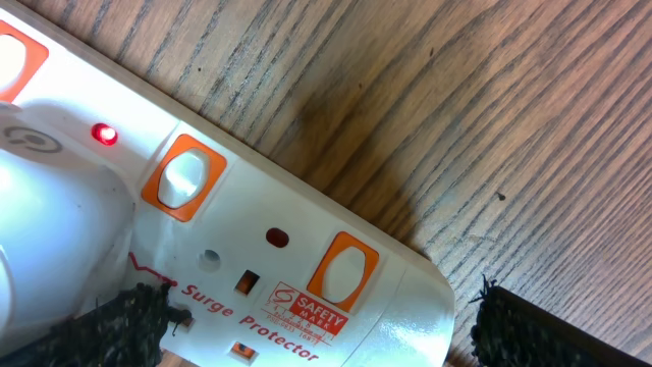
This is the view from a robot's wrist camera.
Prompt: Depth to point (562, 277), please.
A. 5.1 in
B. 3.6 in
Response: A

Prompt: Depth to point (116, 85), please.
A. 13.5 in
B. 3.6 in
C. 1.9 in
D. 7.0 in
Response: B

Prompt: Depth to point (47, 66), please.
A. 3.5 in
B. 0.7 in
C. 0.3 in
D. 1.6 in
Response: A

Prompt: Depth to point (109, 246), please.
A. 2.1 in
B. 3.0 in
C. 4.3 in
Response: B

